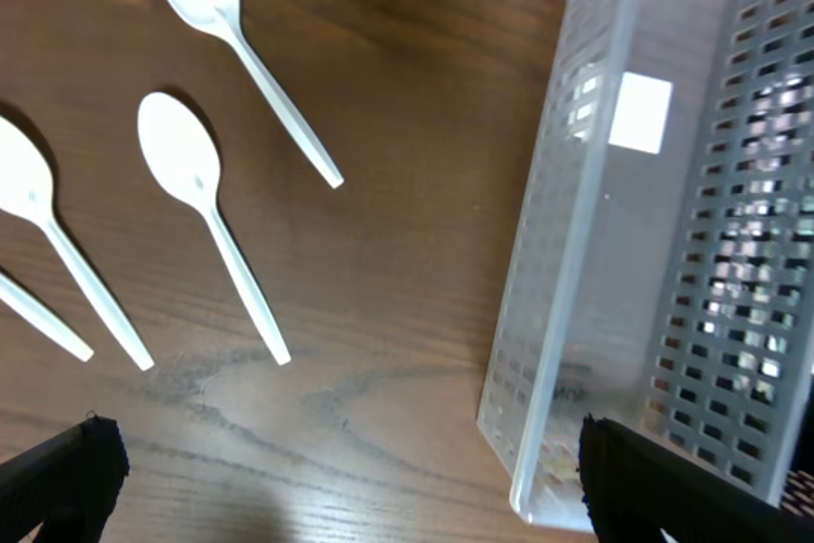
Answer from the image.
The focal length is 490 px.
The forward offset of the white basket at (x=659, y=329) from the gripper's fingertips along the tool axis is 0.190 m.
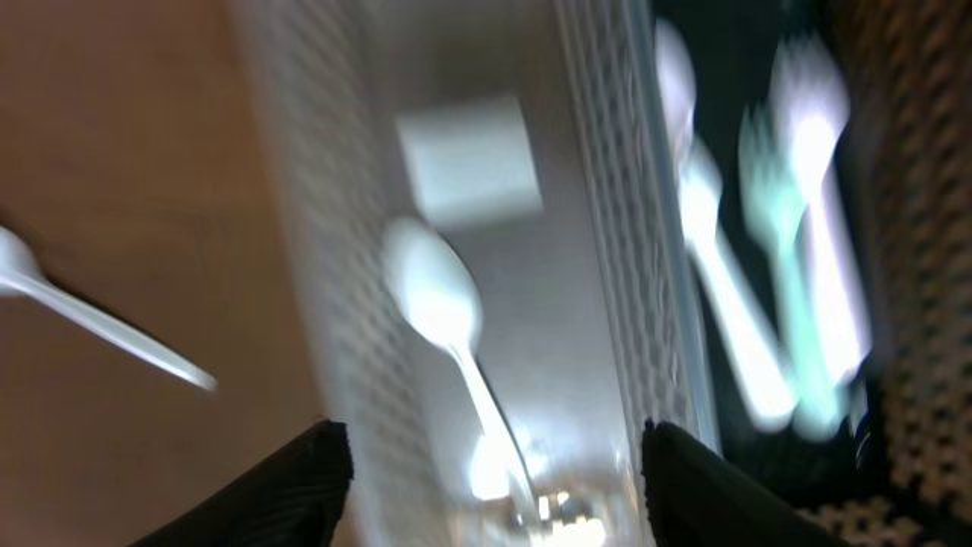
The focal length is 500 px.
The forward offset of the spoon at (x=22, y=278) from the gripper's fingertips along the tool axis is 0.150 m.
